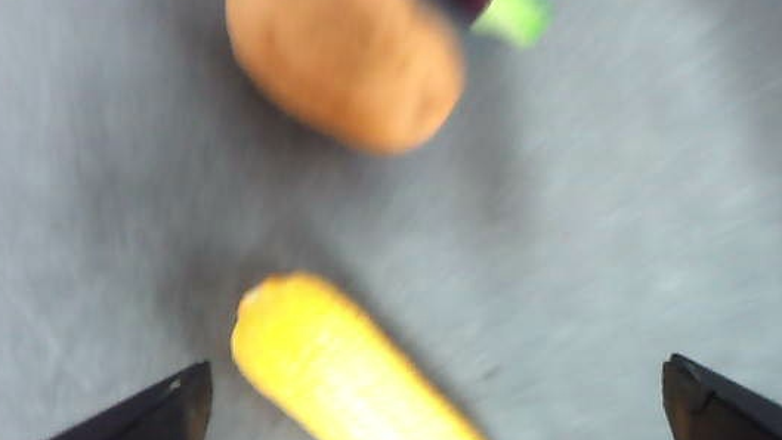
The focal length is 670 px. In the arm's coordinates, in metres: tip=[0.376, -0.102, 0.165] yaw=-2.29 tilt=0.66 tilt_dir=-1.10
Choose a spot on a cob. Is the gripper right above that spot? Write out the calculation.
Cob: at (382, 415)
Going straight down, the gripper lands at: (357, 395)
Offset right in the picture ≈ 0.010 m
Offset up in the picture ≈ -0.006 m
Picture right, in the arm's axes = (cos(yaw), sin(yaw)) = (cos(-2.29), sin(-2.29)) = (-0.659, -0.752)
Picture up, in the arm's axes = (-sin(yaw), cos(yaw)) = (0.752, -0.659)
Move = offset right · picture right + offset up · picture up = 0.010 · (-0.659, -0.752) + (-0.006) · (0.752, -0.659) = (-0.011, -0.004) m
Target = tip + move = (0.376, -0.102) + (-0.011, -0.004) = (0.365, -0.106) m
Distance to move = √((-0.011)² + (-0.004)²) = 0.012 m
Lined up (within 0.02 m)? 0.012 < 0.02, so yes
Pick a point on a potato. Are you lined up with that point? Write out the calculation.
Potato: at (343, 34)
Going straight down, the gripper lands at: (357, 395)
Offset right in the picture ≈ -0.010 m
Offset up in the picture ≈ 0.128 m
Picture right, in the arm's axes = (cos(yaw), sin(yaw)) = (cos(-2.29), sin(-2.29)) = (-0.659, -0.752)
Picture up, in the arm's axes = (-sin(yaw), cos(yaw)) = (0.752, -0.659)
Move = offset right · picture right + offset up · picture up = -0.010 · (-0.659, -0.752) + 0.128 · (0.752, -0.659) = (0.103, -0.077) m
Target = tip + move = (0.376, -0.102) + (0.103, -0.077) = (0.479, -0.179) m
Distance to move = √(0.103² + (-0.077)²) = 0.129 m
Lined up (within 0.02 m)? 0.129 ≥ 0.02, so no
